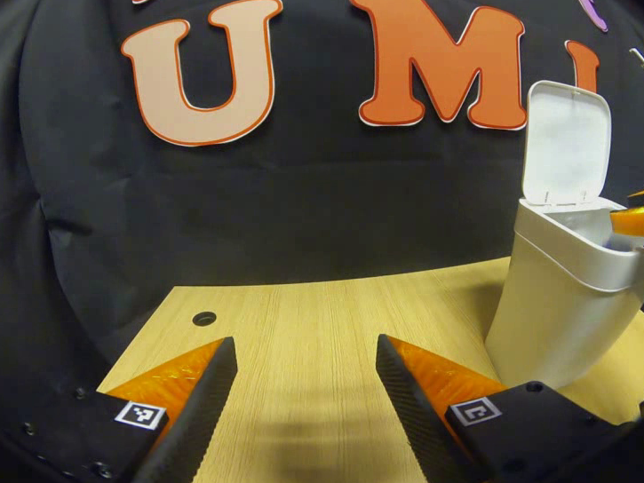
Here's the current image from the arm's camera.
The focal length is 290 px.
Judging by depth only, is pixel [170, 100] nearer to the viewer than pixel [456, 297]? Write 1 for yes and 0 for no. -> 1
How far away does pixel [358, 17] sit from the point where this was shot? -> About 33.8 centimeters from the camera.
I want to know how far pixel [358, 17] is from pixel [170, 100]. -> About 38.2 centimeters.
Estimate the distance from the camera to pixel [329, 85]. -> Looks like 41.7 centimeters.
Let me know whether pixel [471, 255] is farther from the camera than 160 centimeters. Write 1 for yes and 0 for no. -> 0
